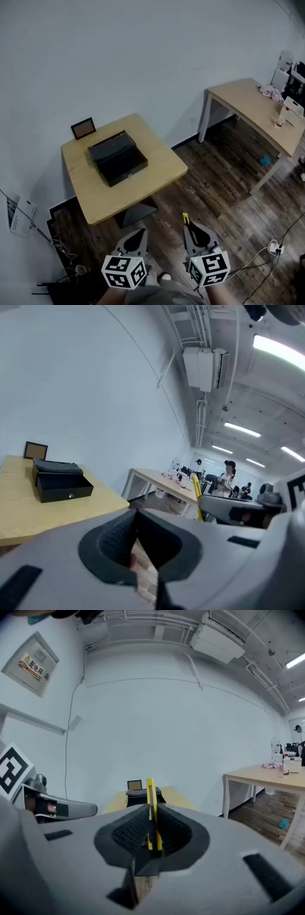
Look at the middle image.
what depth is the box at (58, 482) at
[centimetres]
~35.4 centimetres.
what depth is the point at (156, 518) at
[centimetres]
~8.7 centimetres.
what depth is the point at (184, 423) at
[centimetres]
~333.3 centimetres.
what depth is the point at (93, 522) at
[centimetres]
~6.8 centimetres.
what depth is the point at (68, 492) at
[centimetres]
~31.9 centimetres.
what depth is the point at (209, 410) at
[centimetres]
~377.4 centimetres.
